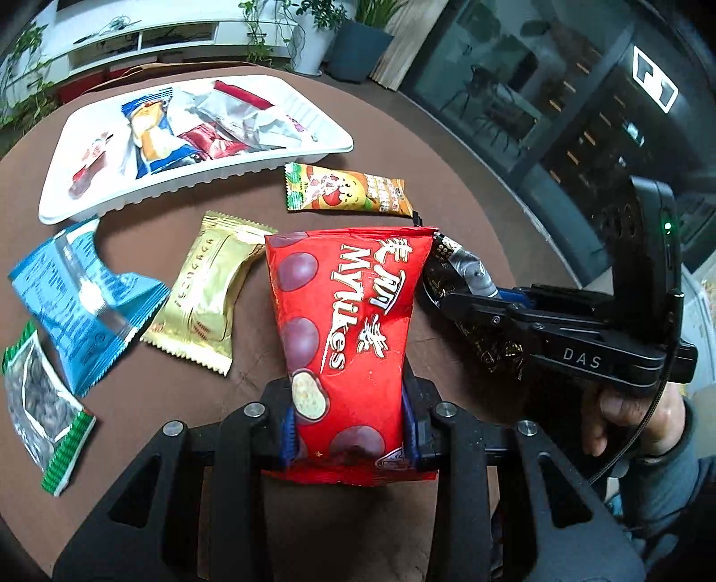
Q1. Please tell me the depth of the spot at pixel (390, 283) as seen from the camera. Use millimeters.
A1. 98 mm

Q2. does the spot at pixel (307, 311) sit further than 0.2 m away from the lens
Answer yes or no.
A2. No

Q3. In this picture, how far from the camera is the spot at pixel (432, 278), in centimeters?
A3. 21.2 cm

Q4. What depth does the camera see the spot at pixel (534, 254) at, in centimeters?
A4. 174.3 cm

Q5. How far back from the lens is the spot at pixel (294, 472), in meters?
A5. 0.085 m

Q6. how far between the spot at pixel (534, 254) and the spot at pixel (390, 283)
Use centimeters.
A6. 215.1 cm

